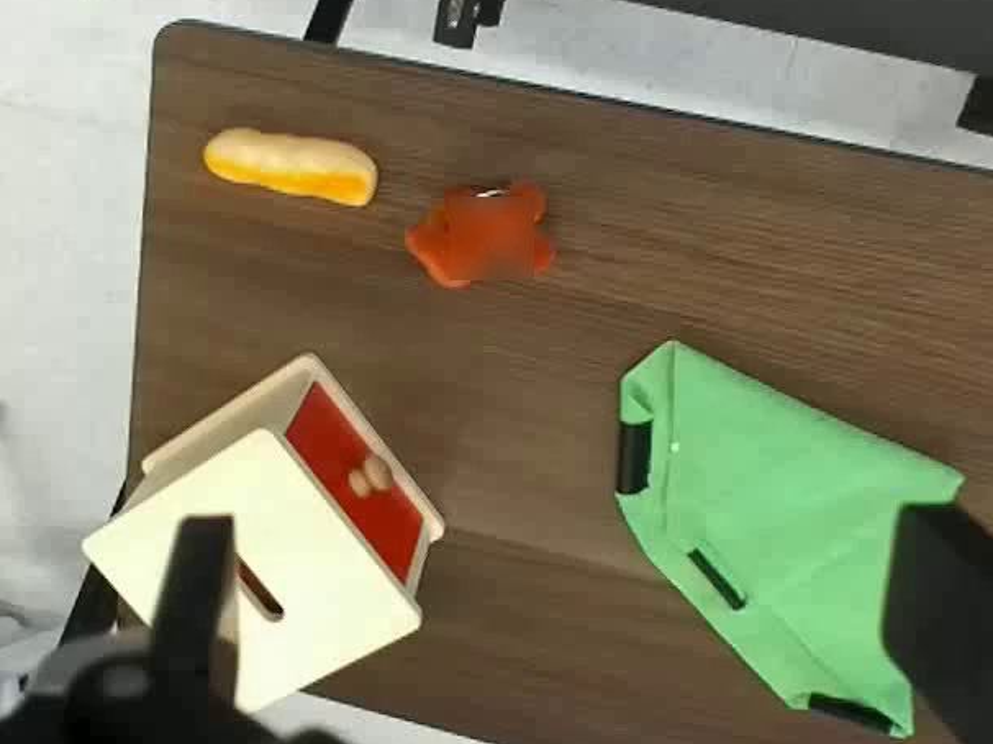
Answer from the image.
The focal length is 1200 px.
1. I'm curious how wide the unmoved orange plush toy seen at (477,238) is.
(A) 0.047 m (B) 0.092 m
A
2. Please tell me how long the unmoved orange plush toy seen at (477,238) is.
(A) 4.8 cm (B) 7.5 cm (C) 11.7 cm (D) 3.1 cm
B
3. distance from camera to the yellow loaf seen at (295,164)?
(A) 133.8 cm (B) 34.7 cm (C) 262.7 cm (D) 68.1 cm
D
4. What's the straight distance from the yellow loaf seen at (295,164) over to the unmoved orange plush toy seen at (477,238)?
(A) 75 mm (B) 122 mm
B
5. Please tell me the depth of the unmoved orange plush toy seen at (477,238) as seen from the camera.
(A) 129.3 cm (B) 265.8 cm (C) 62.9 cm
C
